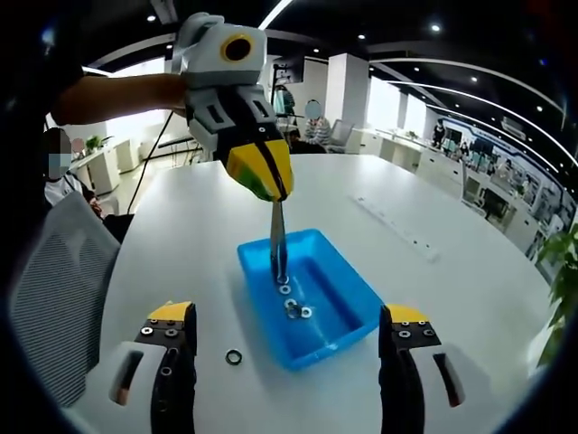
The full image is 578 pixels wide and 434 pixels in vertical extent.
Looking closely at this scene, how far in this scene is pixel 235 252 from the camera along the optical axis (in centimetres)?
30.3

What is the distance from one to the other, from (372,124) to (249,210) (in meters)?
4.843

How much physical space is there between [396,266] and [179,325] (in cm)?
32.5

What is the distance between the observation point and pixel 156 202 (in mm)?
429

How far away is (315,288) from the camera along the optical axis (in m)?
0.251

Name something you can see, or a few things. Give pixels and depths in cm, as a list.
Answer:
- container (348, 303): 22.1 cm
- tweezers (277, 235): 16.1 cm
- loose washer (233, 357): 16.1 cm

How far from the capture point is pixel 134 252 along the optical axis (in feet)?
0.878

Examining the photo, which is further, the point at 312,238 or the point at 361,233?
the point at 361,233

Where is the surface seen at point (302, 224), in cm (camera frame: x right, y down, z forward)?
(2.6, 0.8, 38.5)

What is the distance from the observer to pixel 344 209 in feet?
1.478

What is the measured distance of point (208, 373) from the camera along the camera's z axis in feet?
0.453

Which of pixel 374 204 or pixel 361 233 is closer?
pixel 361 233

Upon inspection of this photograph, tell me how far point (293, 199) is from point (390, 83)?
18.058 ft

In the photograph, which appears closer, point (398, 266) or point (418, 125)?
point (398, 266)

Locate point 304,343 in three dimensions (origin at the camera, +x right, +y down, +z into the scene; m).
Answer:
(0.016, 0.137, 0.182)

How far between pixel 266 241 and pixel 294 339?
5.17 inches

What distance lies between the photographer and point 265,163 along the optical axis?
0.133m

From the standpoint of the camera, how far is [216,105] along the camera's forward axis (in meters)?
0.133
